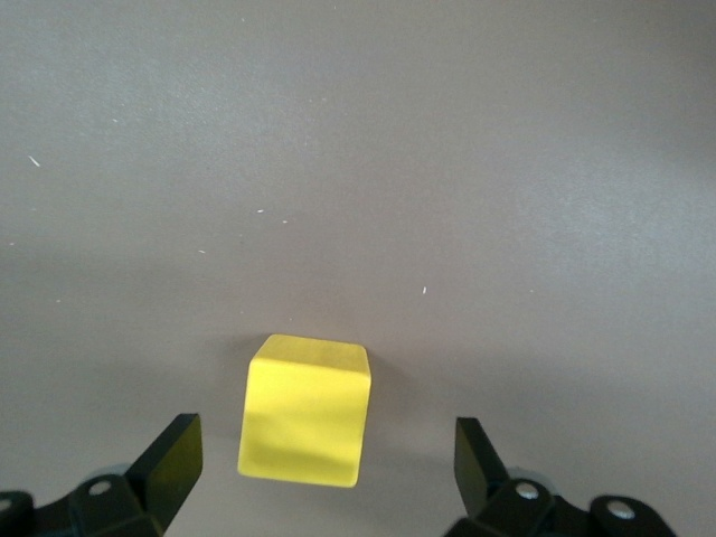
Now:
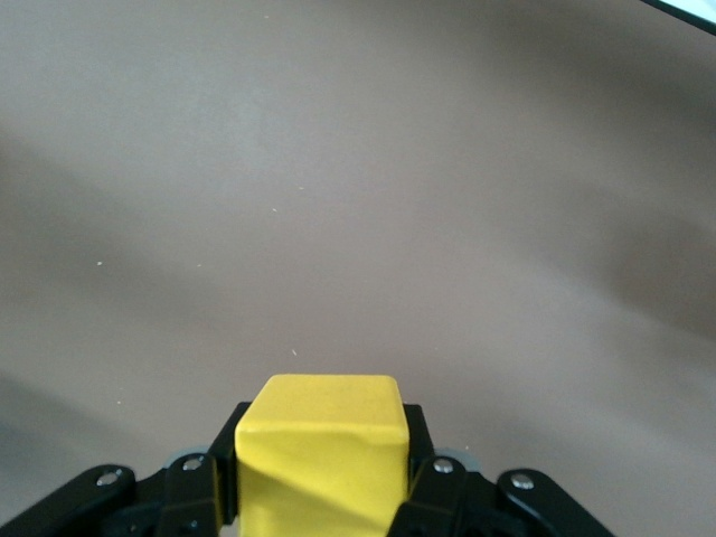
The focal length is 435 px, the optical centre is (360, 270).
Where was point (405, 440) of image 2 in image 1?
on the gripper
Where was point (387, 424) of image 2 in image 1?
moved
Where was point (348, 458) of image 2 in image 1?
moved
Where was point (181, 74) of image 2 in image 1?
out of view
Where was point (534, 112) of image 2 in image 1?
out of view
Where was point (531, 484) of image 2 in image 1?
on the gripper
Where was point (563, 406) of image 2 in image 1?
[589, 176]
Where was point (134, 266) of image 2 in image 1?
out of view
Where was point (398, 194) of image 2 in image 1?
out of view
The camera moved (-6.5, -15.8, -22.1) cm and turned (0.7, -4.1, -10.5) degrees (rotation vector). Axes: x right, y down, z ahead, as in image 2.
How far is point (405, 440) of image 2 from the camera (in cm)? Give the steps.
In image 1: it moves with the camera, so can't triangulate
Estimated depth: about 12.6 cm
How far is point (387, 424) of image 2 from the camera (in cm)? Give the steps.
In image 1: it moved, so can't triangulate
Estimated depth: about 12.8 cm
